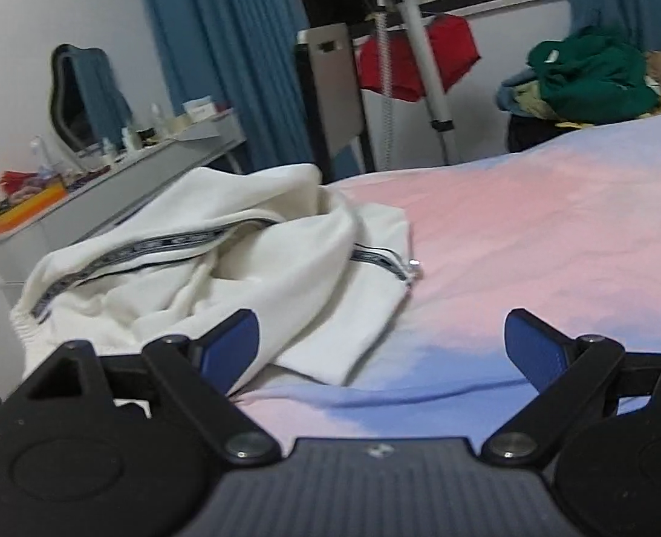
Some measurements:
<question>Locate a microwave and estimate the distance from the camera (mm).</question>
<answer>I don't see a microwave.</answer>
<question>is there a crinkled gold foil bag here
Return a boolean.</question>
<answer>false</answer>
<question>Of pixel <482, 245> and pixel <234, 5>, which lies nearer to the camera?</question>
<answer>pixel <482, 245></answer>
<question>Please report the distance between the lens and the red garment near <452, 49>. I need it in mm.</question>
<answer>about 1309 millimeters</answer>
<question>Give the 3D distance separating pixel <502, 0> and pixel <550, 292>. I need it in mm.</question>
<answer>about 1590 millimeters</answer>
